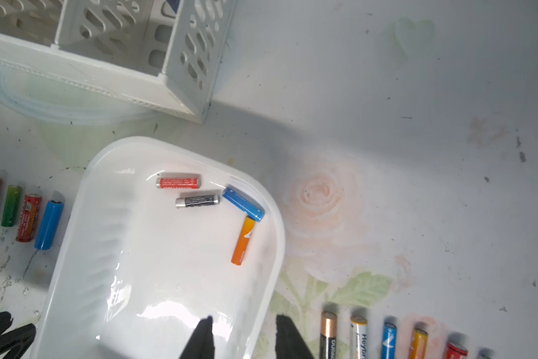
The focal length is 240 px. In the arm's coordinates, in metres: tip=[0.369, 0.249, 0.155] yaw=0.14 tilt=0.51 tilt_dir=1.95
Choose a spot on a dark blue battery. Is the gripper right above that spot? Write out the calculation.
Dark blue battery: pixel (54, 206)
Going straight down, the gripper lands at: (257, 248)
Error right in the picture ≈ -0.215 m
Error up in the picture ≈ 0.035 m
Picture right, in the arm's axes = (cos(yaw), sin(yaw)) = (cos(0.14), sin(0.14)) = (0.990, 0.140)
Picture up, in the arm's axes = (-sin(yaw), cos(yaw)) = (-0.140, 0.990)
Move = error right × picture right + error up × picture up = -0.215 × (0.990, 0.140) + 0.035 × (-0.140, 0.990) = (-0.218, 0.005) m
Target = tip + move = (0.369, 0.249) + (-0.218, 0.005) = (0.151, 0.254) m
Distance to move = √((-0.218)² + 0.005²) = 0.218 m
Lined up (within 0.02 m)? 0.218 ≥ 0.02, so no
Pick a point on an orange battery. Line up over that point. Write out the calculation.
Orange battery: pixel (248, 227)
Going straight down, the gripper lands at: (257, 248)
Error right in the picture ≈ -0.008 m
Error up in the picture ≈ 0.019 m
Picture right, in the arm's axes = (cos(yaw), sin(yaw)) = (cos(0.14), sin(0.14)) = (0.990, 0.140)
Picture up, in the arm's axes = (-sin(yaw), cos(yaw)) = (-0.140, 0.990)
Move = error right × picture right + error up × picture up = -0.008 × (0.990, 0.140) + 0.019 × (-0.140, 0.990) = (-0.011, 0.018) m
Target = tip + move = (0.369, 0.249) + (-0.011, 0.018) = (0.358, 0.267) m
Distance to move = √((-0.011)² + 0.018²) = 0.021 m
Lined up already (within 0.02 m)? 0.021 ≥ 0.02, so no
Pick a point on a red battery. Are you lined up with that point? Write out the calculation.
Red battery: pixel (33, 200)
Going straight down, the gripper lands at: (257, 248)
Error right in the picture ≈ -0.244 m
Error up in the picture ≈ 0.041 m
Picture right, in the arm's axes = (cos(yaw), sin(yaw)) = (cos(0.14), sin(0.14)) = (0.990, 0.140)
Picture up, in the arm's axes = (-sin(yaw), cos(yaw)) = (-0.140, 0.990)
Move = error right × picture right + error up × picture up = -0.244 × (0.990, 0.140) + 0.041 × (-0.140, 0.990) = (-0.247, 0.006) m
Target = tip + move = (0.369, 0.249) + (-0.247, 0.006) = (0.122, 0.255) m
Distance to move = √((-0.247)² + 0.006²) = 0.247 m
Lined up (within 0.02 m)? 0.247 ≥ 0.02, so no
